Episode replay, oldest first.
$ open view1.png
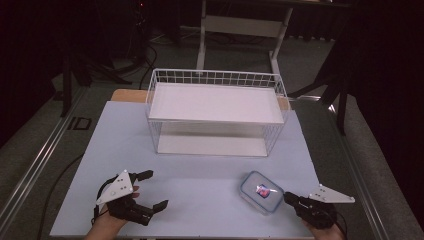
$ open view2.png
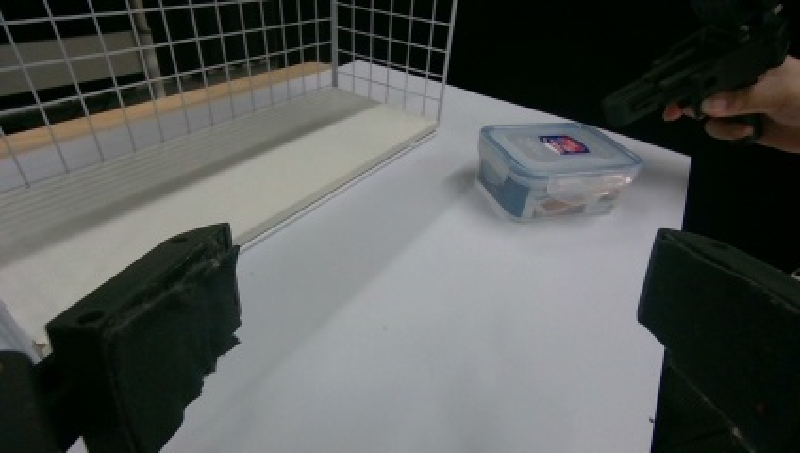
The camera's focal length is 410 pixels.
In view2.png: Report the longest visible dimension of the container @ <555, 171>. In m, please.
Somewhere around 0.131 m.
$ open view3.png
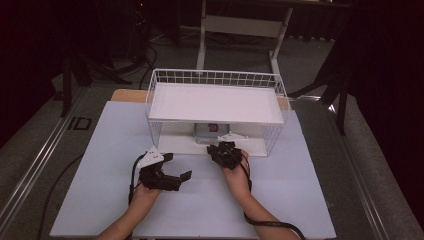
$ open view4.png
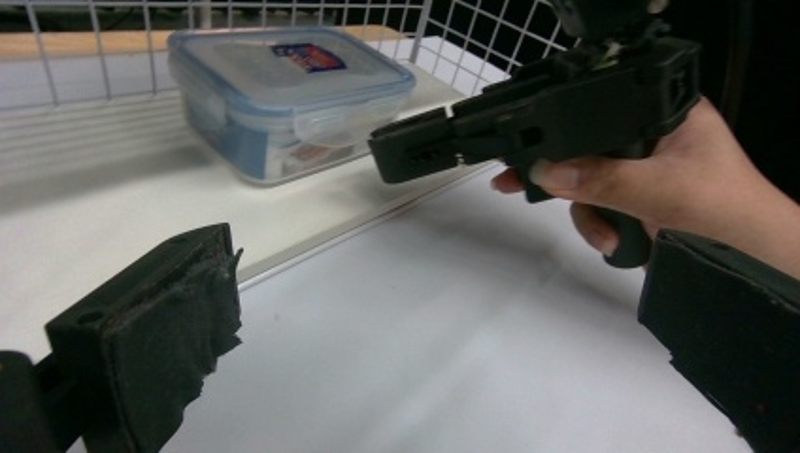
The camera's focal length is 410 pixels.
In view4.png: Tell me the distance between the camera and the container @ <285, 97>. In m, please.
About 0.198 m from the camera.
